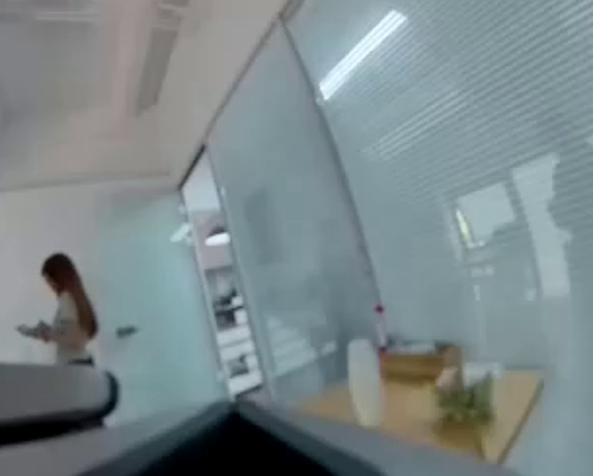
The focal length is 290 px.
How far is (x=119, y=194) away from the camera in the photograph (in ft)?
8.631

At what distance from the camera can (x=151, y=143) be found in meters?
3.060

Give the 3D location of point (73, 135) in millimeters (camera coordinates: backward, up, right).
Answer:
(-2539, 1188, -2358)

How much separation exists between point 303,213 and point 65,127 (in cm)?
295.8

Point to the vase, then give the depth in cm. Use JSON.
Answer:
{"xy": [365, 385], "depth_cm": 63.7}

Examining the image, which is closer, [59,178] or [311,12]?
[311,12]

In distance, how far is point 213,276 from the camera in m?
2.936

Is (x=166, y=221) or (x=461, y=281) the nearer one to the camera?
(x=461, y=281)

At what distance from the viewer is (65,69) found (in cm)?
216.7

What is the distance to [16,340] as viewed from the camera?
164.9 cm

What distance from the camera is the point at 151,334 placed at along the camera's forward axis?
2.360 meters

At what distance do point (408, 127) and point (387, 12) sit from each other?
1.411ft

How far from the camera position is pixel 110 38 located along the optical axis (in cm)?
211.9

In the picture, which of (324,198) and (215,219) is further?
(215,219)

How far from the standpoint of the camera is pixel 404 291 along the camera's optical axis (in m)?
1.049

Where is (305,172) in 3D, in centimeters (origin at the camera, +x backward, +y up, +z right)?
(-141.0, 31.1, 4.6)

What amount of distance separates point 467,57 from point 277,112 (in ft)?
3.165

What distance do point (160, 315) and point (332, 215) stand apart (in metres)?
2.014
